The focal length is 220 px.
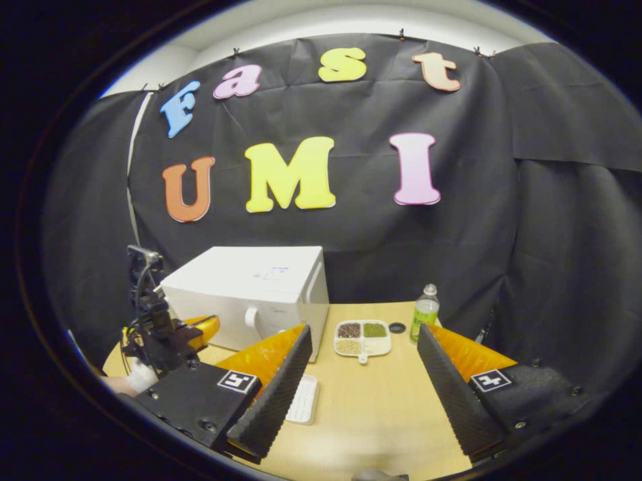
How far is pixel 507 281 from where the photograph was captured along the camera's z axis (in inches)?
26.07

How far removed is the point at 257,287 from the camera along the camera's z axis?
448mm

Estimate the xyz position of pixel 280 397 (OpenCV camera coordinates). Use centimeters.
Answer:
(-2.3, 8.1, 7.2)

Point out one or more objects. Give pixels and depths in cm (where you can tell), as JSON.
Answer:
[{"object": "wooden table", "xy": [368, 415]}, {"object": "green-labelled bottle", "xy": [424, 312], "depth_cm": 44.5}, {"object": "small dark cap", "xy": [397, 327], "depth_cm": 58.0}]

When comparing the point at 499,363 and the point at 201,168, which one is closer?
the point at 499,363

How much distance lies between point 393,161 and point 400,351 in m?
0.710

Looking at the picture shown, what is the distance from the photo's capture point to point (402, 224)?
737mm

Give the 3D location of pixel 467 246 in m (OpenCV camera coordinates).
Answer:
(0.574, 0.022, 0.696)

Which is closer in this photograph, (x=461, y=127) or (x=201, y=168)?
(x=461, y=127)

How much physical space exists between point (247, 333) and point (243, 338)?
0.039 metres

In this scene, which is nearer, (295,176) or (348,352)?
(348,352)

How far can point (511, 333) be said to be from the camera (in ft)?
1.900

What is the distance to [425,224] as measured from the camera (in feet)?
2.360

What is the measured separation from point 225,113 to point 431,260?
113.9 centimetres

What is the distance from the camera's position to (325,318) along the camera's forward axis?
2.184 feet

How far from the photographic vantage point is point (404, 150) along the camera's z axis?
2.167 feet

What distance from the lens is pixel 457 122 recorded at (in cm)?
56.2

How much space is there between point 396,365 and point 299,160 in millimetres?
833
